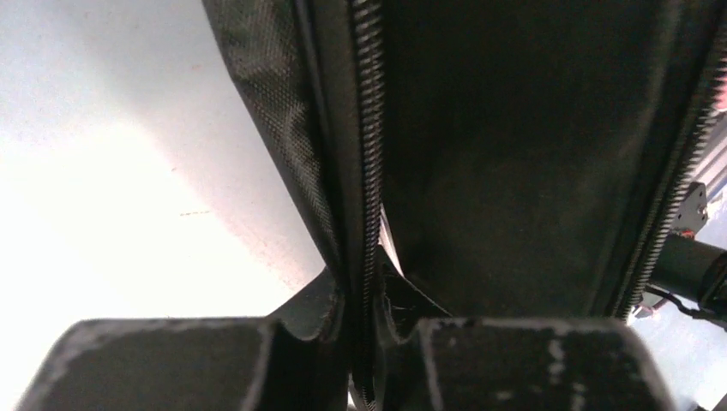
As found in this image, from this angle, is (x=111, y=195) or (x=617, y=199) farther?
(x=111, y=195)

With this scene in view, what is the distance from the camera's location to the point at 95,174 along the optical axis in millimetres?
185

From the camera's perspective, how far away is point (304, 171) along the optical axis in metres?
0.077

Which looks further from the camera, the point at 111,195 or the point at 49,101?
the point at 111,195

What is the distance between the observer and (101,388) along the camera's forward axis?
0.030 m

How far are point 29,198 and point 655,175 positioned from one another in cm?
24.5

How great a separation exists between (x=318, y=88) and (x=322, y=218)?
29 mm

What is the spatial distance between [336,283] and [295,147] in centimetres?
4.1

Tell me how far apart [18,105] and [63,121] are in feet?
0.053

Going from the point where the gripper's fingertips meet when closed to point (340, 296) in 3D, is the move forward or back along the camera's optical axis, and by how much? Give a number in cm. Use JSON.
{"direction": "back", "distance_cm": 5.8}

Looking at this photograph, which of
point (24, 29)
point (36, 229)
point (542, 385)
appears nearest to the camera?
point (542, 385)

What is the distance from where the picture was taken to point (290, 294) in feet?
0.825

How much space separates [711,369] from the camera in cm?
63.0

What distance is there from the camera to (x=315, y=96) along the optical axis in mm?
70

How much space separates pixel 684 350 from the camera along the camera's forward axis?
1.843 feet

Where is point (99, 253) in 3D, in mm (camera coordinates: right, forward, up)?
(-142, 196, -25)

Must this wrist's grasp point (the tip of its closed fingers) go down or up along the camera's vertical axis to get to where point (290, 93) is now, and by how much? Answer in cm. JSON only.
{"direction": "up", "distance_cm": 3.9}

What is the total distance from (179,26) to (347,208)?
163mm

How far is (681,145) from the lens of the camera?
0.071 meters

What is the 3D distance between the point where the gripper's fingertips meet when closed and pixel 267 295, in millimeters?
121

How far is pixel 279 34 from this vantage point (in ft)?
0.217

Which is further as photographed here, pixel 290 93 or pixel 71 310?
pixel 71 310

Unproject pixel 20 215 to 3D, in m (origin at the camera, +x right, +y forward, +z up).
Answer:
(-0.167, 0.177, -0.004)

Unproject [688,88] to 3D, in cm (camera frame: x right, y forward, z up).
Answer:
(5.8, 6.6, 2.1)

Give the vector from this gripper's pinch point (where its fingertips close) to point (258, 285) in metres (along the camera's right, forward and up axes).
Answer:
(-0.068, 0.090, -0.034)

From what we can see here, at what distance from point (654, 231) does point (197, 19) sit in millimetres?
207

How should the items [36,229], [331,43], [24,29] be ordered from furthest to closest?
[36,229] > [24,29] > [331,43]
